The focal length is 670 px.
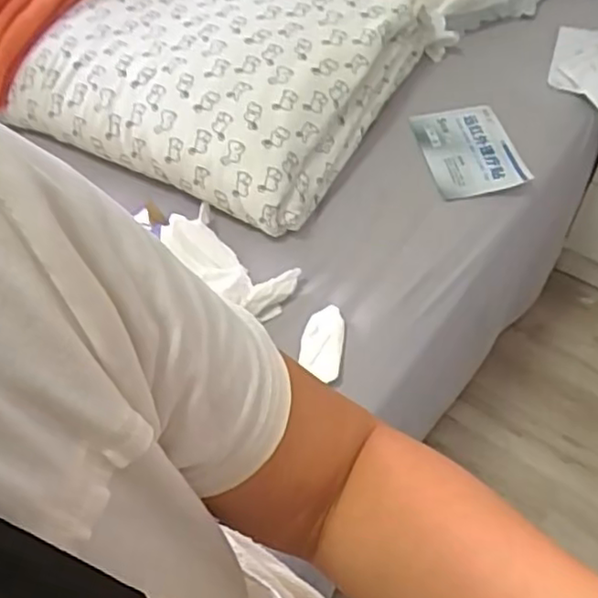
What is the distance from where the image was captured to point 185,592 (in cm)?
25.9

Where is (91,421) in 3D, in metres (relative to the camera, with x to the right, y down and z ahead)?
(-0.064, 0.038, 0.209)

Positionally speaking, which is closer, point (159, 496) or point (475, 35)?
point (159, 496)

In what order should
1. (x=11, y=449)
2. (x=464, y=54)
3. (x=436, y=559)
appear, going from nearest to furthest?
(x=11, y=449) → (x=436, y=559) → (x=464, y=54)

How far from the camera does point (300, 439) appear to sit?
12.09 inches

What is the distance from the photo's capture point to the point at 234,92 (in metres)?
0.810

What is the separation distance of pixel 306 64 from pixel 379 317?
0.326 meters

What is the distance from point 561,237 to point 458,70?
1.342 ft

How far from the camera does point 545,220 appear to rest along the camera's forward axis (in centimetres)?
105.0

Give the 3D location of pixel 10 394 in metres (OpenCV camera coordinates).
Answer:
(-0.083, 0.028, 0.195)

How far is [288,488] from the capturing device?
30.3 centimetres

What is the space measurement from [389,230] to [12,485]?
0.692 metres

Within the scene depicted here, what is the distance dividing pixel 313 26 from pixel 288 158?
188mm

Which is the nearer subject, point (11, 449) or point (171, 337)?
point (11, 449)

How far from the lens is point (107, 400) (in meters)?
0.212

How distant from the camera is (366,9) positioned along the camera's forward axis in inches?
34.35

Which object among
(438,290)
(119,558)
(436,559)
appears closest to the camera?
(119,558)

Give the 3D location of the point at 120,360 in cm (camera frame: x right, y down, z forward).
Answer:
(-5.6, 1.9, 21.3)

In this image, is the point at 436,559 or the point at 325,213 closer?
the point at 436,559

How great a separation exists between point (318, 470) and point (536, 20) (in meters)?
1.004

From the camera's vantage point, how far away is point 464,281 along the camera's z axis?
0.810 m

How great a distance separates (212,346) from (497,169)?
73.2 cm

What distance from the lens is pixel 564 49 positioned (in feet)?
3.264
